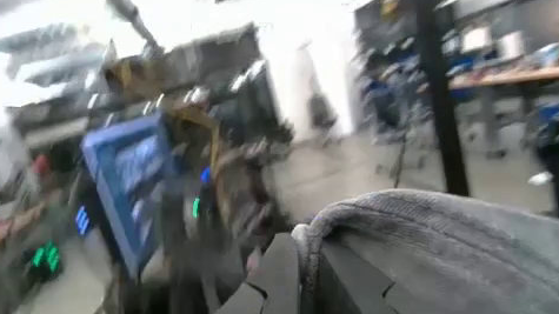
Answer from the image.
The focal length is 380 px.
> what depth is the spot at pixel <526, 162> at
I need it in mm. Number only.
4211
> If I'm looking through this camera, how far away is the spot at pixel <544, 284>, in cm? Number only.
9.1
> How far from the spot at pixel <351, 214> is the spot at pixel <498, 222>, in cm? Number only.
3.7
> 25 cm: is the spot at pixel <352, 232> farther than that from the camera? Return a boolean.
false
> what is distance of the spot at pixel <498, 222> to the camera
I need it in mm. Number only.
97
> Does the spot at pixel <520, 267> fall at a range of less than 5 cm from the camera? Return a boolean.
false
